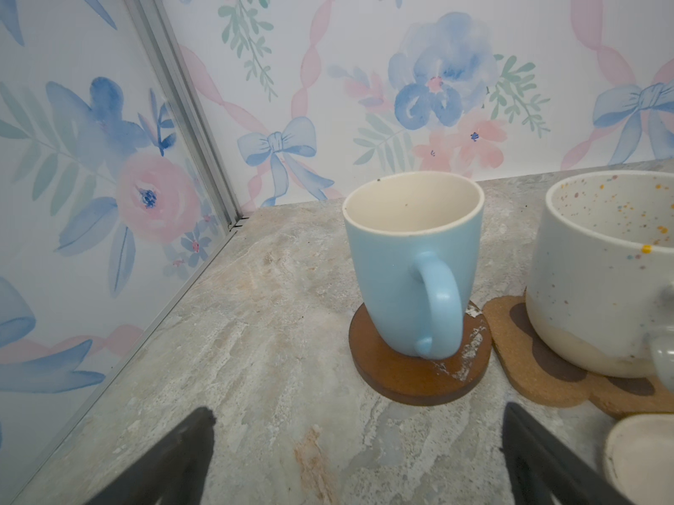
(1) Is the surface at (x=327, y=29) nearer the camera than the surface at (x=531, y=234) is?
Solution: No.
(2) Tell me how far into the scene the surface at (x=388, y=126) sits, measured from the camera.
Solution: 46.5 centimeters.
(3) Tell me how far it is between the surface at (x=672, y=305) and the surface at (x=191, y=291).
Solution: 40.7 centimeters.
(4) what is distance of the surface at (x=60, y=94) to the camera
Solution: 32.3 centimeters.
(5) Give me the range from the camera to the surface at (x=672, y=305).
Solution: 12.2 centimeters.
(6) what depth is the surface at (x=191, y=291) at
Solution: 35.6 centimeters.
